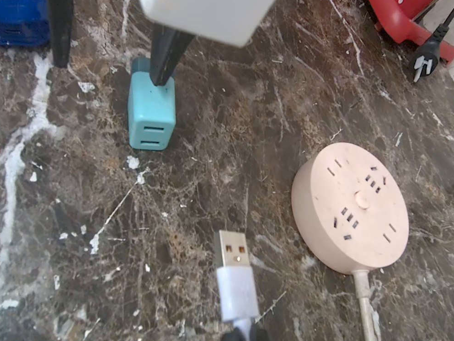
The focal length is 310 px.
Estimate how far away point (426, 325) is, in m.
0.26
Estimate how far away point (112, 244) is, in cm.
18.8
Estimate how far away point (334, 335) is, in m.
0.23
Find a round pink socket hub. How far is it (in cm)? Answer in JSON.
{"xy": [348, 202], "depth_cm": 24.2}
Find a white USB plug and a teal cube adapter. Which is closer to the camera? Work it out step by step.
White USB plug: pixel (238, 297), depth ~ 10.0 cm
Teal cube adapter: pixel (152, 99), depth ~ 19.1 cm
Compare the depths: 10.0 < 19.1
Closer: white USB plug
